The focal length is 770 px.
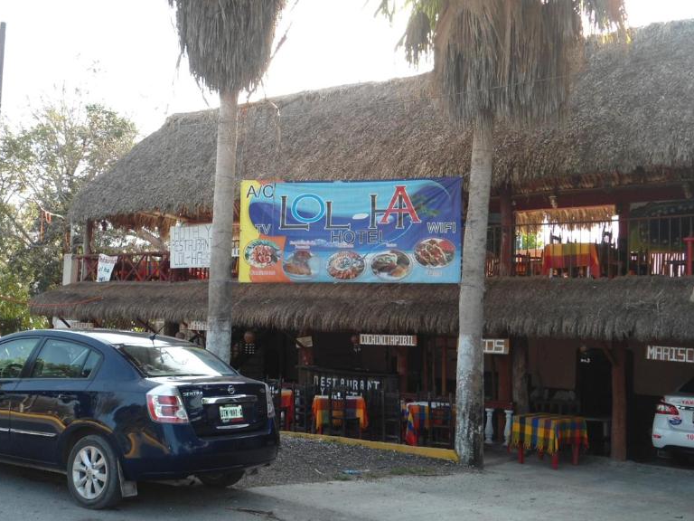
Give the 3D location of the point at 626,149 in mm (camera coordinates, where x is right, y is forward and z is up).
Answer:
(4213, 11724, 1668)

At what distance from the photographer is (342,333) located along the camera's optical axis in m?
18.9

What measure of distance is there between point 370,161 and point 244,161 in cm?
339

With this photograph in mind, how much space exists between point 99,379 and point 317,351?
39.5 ft

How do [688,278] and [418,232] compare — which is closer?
[688,278]

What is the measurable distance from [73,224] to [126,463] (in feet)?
45.8

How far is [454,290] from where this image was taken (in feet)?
42.1

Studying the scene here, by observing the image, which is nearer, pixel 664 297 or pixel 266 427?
pixel 266 427

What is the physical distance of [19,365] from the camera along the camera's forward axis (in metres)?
7.59

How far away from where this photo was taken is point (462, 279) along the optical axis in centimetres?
1114

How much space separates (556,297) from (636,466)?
2.82 meters

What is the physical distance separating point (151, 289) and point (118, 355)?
388 inches

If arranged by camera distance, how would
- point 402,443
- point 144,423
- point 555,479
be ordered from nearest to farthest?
point 144,423
point 555,479
point 402,443

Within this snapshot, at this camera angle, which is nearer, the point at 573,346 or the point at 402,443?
the point at 402,443

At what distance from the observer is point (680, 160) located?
1121 cm

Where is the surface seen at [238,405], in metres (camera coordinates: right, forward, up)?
(-0.99, 7.01, -1.32)

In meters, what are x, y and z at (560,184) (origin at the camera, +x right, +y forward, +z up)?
(3.52, 12.78, 1.26)

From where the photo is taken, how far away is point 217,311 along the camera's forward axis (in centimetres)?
1144

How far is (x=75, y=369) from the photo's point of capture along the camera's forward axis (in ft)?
23.5

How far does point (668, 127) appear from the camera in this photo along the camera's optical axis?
11649mm

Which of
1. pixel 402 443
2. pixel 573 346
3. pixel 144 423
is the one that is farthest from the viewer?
pixel 573 346

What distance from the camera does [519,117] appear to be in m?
10.9

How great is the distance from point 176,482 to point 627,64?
1060 centimetres
